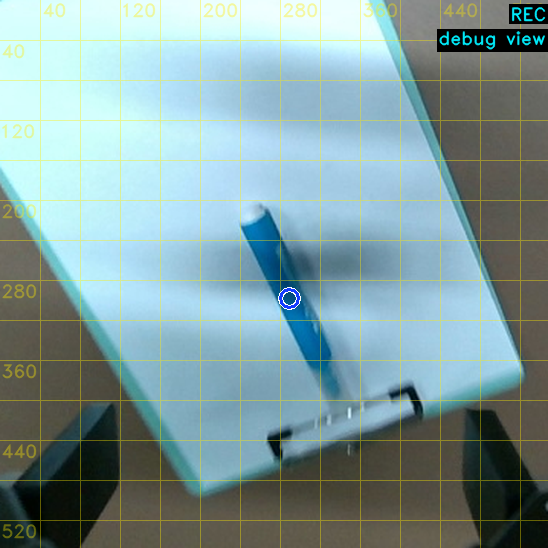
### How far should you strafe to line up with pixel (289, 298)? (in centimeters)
1.2 left

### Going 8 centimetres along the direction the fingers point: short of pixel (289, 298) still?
yes

